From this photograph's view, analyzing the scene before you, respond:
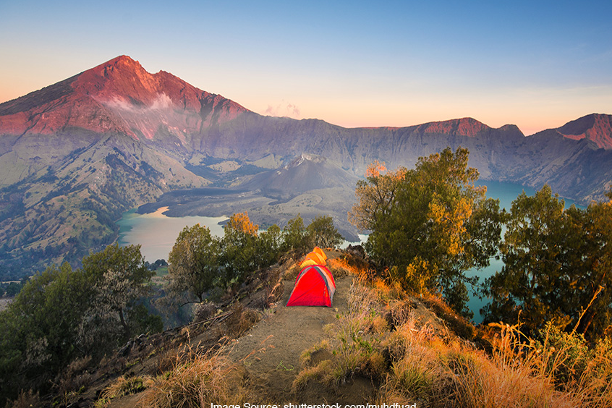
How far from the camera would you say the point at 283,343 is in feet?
25.8

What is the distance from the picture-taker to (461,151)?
1836 cm

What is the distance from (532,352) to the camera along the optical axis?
3.97 meters

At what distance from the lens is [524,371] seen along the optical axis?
3535 millimetres

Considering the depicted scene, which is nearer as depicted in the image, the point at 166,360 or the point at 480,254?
the point at 166,360

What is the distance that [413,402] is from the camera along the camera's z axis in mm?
3938

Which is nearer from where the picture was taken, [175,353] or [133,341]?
[175,353]

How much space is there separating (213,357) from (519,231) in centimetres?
1809

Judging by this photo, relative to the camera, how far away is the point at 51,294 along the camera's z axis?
70.8 ft

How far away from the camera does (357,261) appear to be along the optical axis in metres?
21.3

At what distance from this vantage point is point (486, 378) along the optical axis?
355cm

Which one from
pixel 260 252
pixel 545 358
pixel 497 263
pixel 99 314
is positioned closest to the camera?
pixel 545 358

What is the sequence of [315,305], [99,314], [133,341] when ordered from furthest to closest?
[99,314]
[133,341]
[315,305]

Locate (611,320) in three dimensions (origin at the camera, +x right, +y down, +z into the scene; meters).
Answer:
(15.41, 5.87, 13.72)

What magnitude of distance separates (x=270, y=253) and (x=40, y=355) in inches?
712

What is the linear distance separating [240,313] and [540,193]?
17481 mm

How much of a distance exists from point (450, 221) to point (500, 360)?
1248 centimetres

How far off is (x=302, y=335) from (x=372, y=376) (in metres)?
4.12

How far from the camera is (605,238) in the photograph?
45.1ft

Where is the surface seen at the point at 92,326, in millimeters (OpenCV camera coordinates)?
(-15492, 8956, 21043)

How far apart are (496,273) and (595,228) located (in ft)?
17.4

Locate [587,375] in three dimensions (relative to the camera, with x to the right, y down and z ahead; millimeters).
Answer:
(3971, 2418, 3877)

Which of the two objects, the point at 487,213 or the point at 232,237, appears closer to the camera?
the point at 487,213
